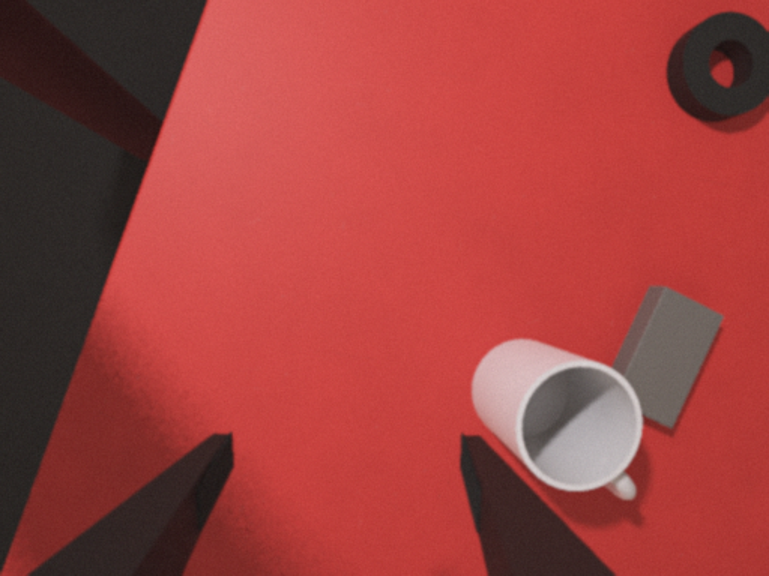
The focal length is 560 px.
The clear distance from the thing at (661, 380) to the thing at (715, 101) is 123 millimetres.
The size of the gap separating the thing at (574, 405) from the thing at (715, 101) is 192 millimetres.
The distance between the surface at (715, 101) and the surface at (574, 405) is 227 millimetres.
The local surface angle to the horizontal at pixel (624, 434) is 90°.
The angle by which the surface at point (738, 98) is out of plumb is 90°.
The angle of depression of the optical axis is 84°.
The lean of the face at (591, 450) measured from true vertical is 0°.
